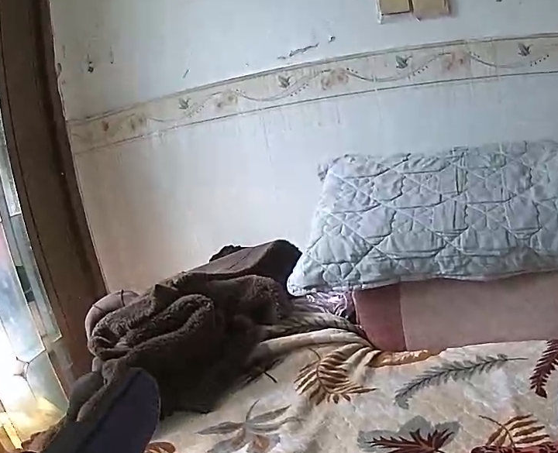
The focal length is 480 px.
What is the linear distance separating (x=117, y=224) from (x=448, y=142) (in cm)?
103.1

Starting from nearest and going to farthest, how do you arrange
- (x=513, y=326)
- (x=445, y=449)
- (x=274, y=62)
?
1. (x=445, y=449)
2. (x=513, y=326)
3. (x=274, y=62)

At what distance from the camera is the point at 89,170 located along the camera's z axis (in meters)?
1.451

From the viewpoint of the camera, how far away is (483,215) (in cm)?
81.3

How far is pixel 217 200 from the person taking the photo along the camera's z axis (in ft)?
4.398

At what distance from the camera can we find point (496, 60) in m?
0.997

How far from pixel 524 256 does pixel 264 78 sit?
78.0 centimetres

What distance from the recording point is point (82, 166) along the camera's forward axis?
56.94 inches

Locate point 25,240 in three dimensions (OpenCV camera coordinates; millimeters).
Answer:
(-713, 35, 1192)

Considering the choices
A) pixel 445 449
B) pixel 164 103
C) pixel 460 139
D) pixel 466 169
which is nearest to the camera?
pixel 445 449

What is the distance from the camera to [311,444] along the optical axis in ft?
2.171

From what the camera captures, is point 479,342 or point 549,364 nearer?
point 549,364

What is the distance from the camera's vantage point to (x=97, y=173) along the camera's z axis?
57.07 inches

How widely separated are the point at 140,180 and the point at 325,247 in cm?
73.9

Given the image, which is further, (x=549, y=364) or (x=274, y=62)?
(x=274, y=62)

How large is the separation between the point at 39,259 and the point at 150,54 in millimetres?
659

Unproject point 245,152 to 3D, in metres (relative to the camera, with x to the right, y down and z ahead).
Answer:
(-0.093, -0.200, 1.274)

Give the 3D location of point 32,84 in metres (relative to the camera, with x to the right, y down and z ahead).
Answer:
(-0.740, -0.411, 1.227)

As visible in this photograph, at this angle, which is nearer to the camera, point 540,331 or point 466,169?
point 540,331

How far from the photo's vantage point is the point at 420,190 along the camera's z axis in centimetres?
94.1

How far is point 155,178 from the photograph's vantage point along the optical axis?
1389 millimetres

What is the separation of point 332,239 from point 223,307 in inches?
10.52

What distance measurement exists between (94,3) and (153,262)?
33.06 inches
